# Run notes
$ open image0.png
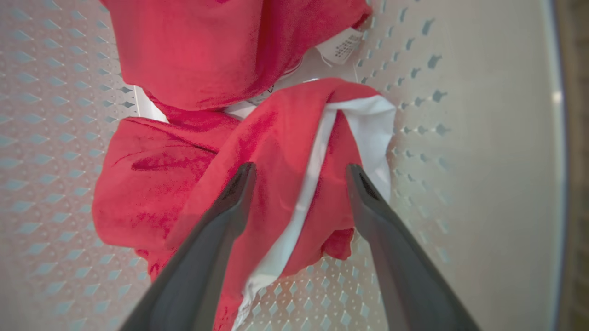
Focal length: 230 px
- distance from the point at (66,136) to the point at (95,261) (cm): 8
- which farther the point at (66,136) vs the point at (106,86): point at (106,86)
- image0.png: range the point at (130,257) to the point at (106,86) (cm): 12
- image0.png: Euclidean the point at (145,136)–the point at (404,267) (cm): 17
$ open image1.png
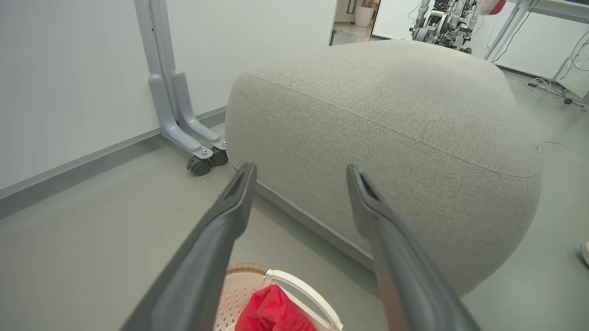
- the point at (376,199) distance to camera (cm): 8
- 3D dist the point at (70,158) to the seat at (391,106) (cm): 72
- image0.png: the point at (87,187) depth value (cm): 13
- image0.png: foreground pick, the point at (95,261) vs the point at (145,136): point at (95,261)
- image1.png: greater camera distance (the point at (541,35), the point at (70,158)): point at (541,35)
